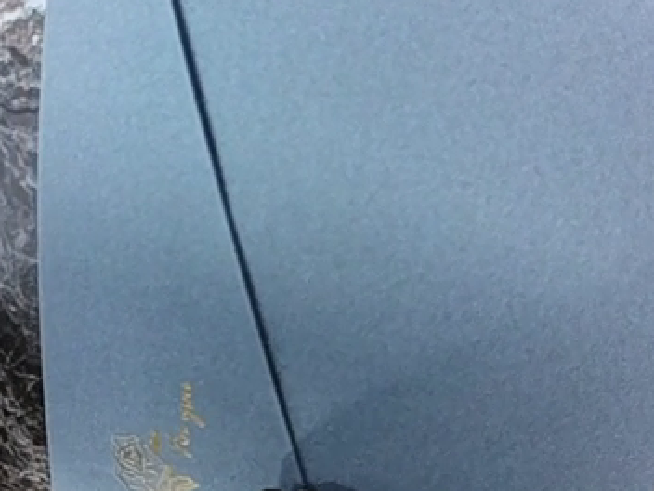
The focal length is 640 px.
estimated depth of the surface at (86, 287) = 11.0 cm
estimated depth of the surface at (331, 173) = 8.7 cm
estimated depth of the surface at (67, 402) = 11.9 cm
estimated depth of the surface at (168, 490) = 11.3 cm
estimated depth of the surface at (614, 465) = 7.9 cm
estimated depth of the surface at (329, 300) = 9.1 cm
the surface at (541, 270) camera depth = 7.9 cm
